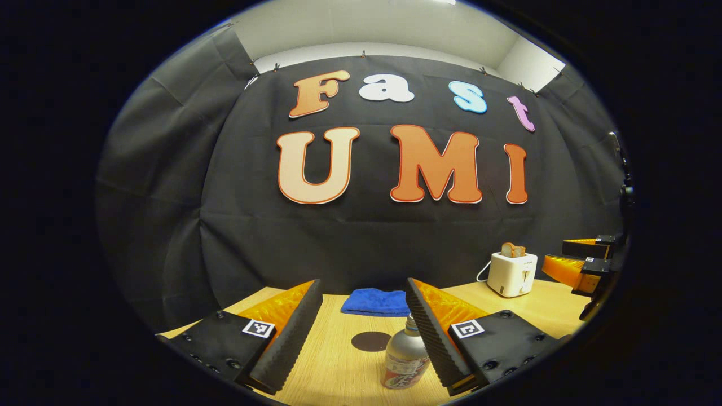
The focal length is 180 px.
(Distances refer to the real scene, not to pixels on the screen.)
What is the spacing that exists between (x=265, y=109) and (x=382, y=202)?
67.7cm

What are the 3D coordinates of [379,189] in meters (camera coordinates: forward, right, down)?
(0.544, 0.059, -0.058)

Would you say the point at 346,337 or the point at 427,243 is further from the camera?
the point at 427,243

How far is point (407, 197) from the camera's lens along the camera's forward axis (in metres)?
0.536

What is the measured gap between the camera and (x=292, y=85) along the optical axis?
0.632 m

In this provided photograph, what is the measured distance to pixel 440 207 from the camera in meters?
0.544

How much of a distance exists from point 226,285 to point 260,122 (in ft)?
2.496

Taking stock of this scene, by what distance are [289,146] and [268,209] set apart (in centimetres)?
26.4

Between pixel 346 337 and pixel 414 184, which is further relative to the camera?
pixel 414 184

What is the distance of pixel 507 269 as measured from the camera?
0.384 metres

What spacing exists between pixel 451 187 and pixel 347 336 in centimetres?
57.7

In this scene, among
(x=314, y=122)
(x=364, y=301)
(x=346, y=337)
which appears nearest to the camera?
(x=346, y=337)

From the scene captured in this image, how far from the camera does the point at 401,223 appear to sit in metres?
0.545

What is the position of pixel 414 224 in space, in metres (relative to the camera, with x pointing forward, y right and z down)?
(0.545, 0.170, 0.065)

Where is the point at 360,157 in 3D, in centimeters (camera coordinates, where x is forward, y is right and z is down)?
(55.4, 0.0, -17.5)

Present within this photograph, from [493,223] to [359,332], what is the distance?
62.5 centimetres

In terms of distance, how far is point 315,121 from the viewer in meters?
0.595

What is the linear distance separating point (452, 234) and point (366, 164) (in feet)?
1.296

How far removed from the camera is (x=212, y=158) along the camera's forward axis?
0.535 metres

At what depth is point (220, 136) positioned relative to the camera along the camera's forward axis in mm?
562

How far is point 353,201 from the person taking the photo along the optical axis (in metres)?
0.548

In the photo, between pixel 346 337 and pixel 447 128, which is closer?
pixel 346 337

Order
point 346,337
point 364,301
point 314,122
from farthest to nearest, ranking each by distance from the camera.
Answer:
point 314,122 → point 364,301 → point 346,337
